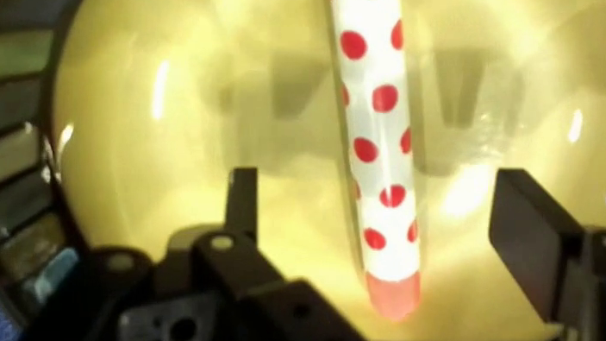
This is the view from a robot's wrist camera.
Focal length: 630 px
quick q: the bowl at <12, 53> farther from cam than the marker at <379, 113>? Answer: No.
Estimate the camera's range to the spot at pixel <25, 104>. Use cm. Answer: 14.8 cm.
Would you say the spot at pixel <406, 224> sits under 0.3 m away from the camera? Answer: Yes.
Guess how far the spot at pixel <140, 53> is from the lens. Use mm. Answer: 168 mm.
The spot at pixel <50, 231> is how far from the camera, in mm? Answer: 164 mm.
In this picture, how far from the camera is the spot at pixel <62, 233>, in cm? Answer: 16.8 cm.
